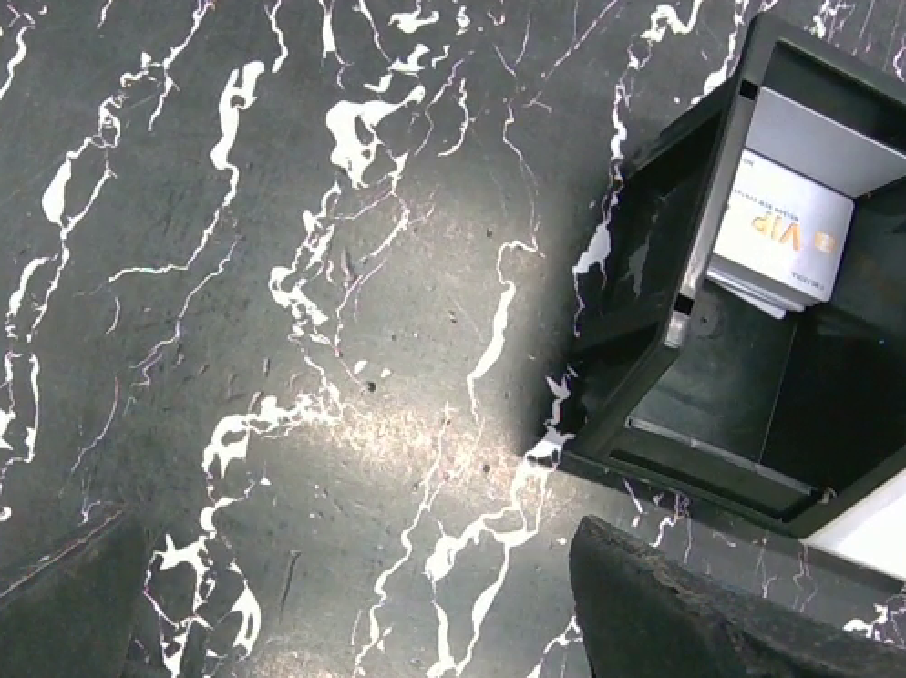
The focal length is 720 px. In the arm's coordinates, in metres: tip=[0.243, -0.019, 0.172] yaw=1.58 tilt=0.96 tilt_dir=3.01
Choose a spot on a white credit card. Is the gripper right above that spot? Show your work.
White credit card: at (784, 225)
Where the gripper would land: (289, 512)
Error right in the image ≈ 0.228 m
Error up in the image ≈ 0.135 m
Image right, in the arm's axes = (cos(yaw), sin(yaw)) = (cos(1.58), sin(1.58)) = (-0.009, 1.000)
Image up, in the arm's axes = (-sin(yaw), cos(yaw)) = (-1.000, -0.009)
Move = error right · image right + error up · image up = 0.228 · (-0.009, 1.000) + 0.135 · (-1.000, -0.009) = (-0.137, 0.227) m
Target = tip + move = (0.243, -0.019) + (-0.137, 0.227) = (0.106, 0.208) m
Distance to move = √((-0.137)² + 0.227²) = 0.265 m
Lined up (within 0.02 m)? 0.265 ≥ 0.02, so no
